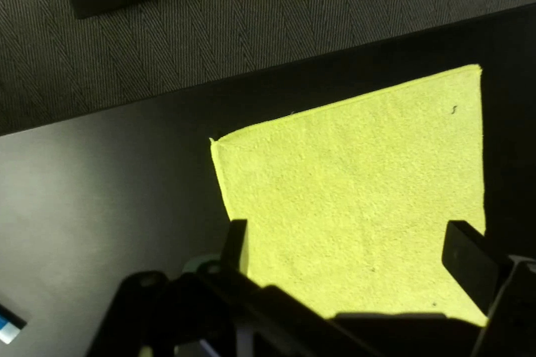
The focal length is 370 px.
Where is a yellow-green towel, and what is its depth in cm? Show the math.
Position in the image: (349, 176)
Edge pixels: (224, 200), (483, 194)
Size in pixels = sqrt((483 - 224)^2 + (200 - 194)^2) = 259 px
Physical size ≈ 32.4 cm
Distance from the camera = focal length * physical size / size in pixels = 370 * 32.4 / 259 = 46.3 cm
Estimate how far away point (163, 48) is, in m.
1.015
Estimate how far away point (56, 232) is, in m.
0.415
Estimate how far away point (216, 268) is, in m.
0.114
